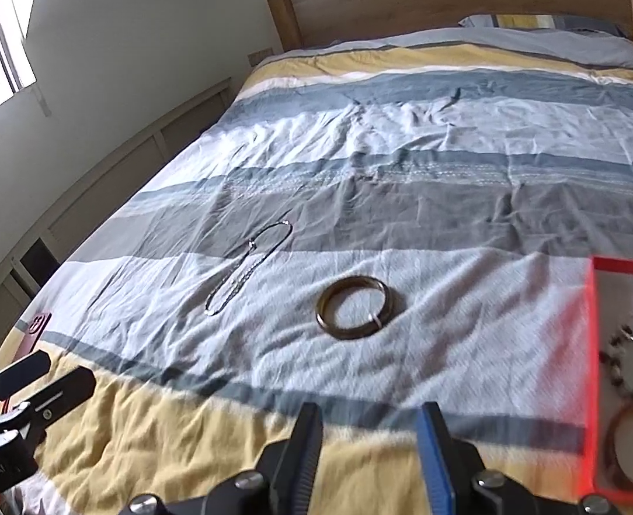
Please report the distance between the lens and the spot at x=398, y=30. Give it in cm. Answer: Depth: 144.5 cm.
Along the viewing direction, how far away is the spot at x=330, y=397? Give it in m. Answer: Depth: 0.274 m.
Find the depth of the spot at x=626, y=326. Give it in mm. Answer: Close to 216 mm.
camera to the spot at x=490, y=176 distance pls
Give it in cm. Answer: Estimated at 45.9 cm.
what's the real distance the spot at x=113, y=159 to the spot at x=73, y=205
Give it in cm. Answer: That's roughly 28.6 cm.
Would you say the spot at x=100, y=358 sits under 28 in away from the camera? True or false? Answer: True
